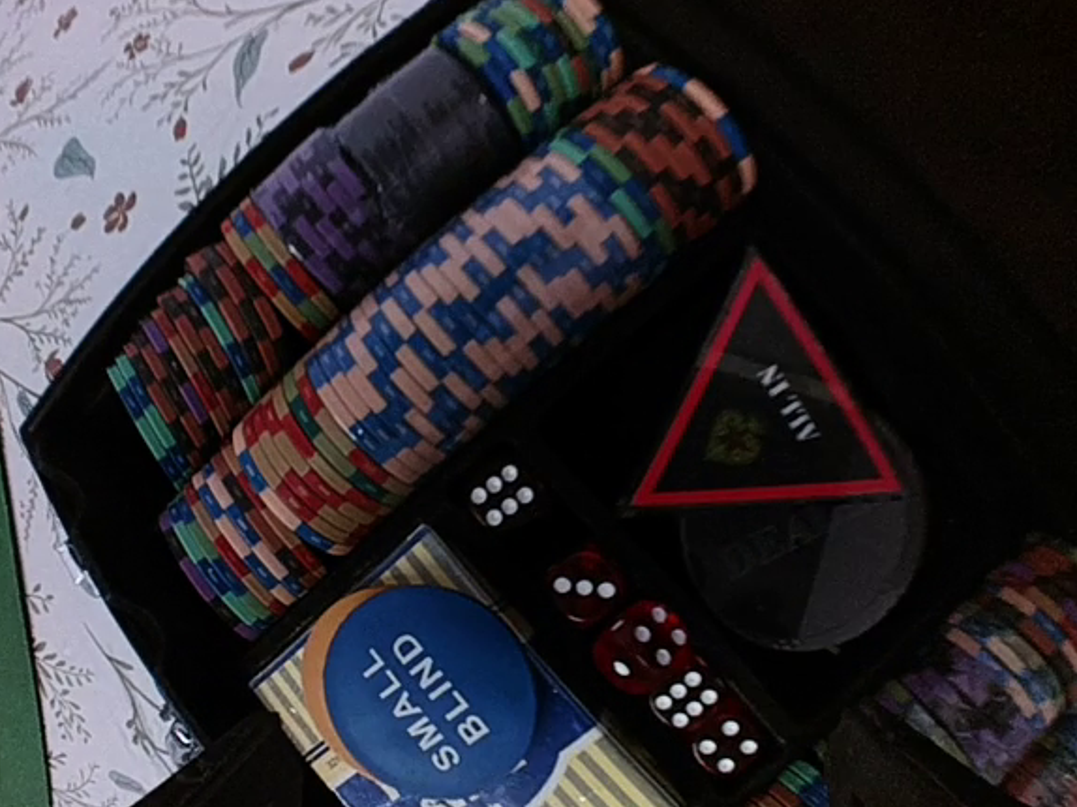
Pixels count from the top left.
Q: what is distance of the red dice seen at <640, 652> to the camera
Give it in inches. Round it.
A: 5 inches
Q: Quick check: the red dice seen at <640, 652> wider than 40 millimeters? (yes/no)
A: no
